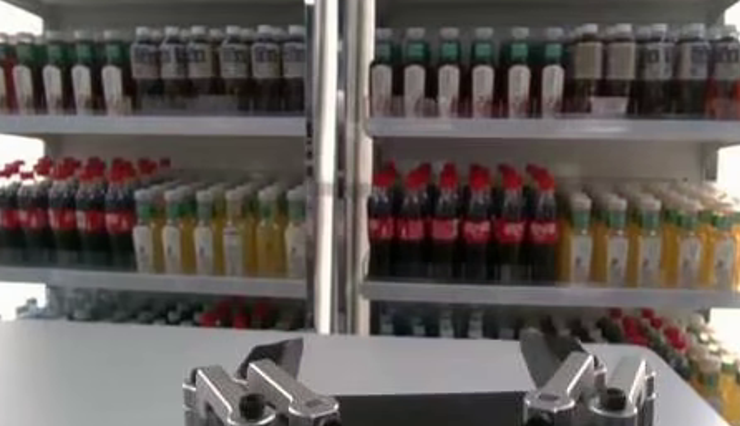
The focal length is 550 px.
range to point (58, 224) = 1.3m
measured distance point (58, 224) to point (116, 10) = 0.6m
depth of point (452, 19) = 1.4m
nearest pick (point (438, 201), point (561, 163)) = point (438, 201)
